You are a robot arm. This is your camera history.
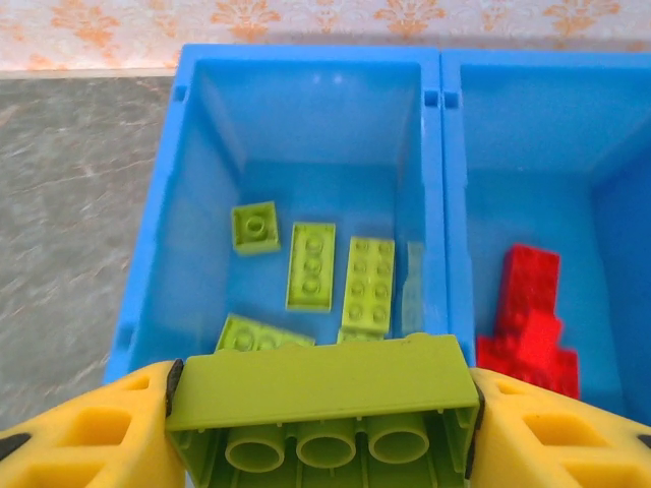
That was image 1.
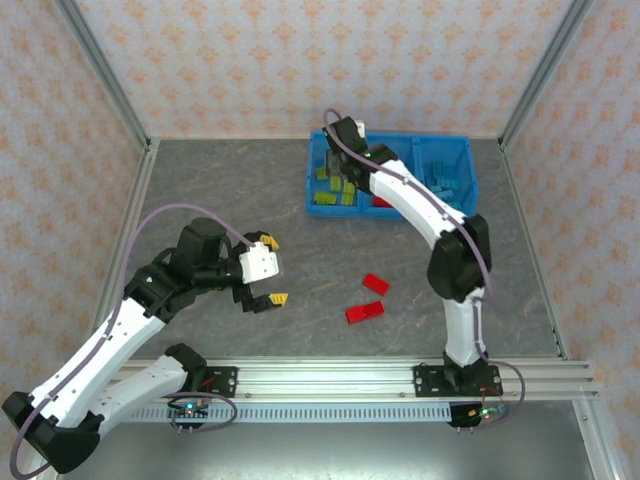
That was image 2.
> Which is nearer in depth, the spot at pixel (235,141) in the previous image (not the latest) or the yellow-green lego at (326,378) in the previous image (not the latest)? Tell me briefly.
Should be the yellow-green lego at (326,378) in the previous image (not the latest).
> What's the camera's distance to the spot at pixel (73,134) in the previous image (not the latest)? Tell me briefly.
Maybe 35.5 centimeters.
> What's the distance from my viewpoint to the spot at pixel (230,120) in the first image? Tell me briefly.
It's roughly 28.1 centimeters from the lens.
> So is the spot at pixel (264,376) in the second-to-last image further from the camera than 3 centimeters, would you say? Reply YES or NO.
YES
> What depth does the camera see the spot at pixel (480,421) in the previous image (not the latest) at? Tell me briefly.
It's about 7.0 centimeters away.
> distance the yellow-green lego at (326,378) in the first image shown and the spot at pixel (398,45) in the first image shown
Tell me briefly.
Roughly 36.8 centimeters.
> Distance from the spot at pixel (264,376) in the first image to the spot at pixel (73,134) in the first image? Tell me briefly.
Around 37.4 centimeters, point to point.
